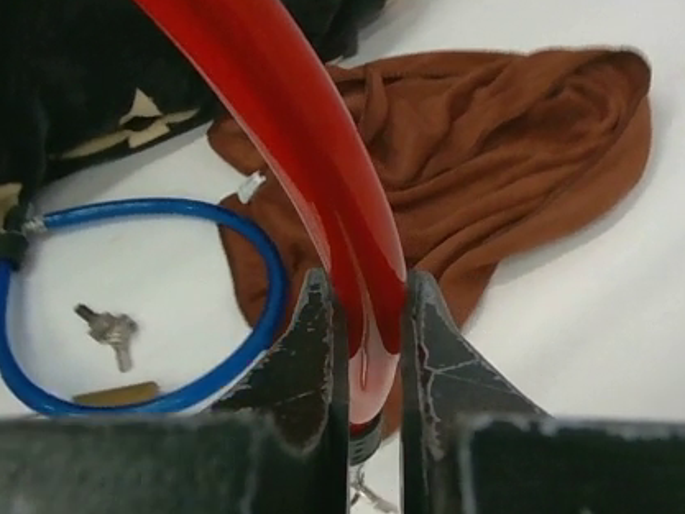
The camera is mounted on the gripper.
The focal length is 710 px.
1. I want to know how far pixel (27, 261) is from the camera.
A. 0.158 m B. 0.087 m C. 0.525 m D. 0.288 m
C.
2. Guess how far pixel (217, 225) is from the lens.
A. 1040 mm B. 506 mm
B.
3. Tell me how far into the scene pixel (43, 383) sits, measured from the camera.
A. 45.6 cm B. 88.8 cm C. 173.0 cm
A.
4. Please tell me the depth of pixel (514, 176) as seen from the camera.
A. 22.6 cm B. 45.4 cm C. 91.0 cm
B.
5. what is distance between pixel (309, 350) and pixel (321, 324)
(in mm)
12 mm
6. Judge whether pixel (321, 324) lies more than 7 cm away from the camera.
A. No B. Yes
B.
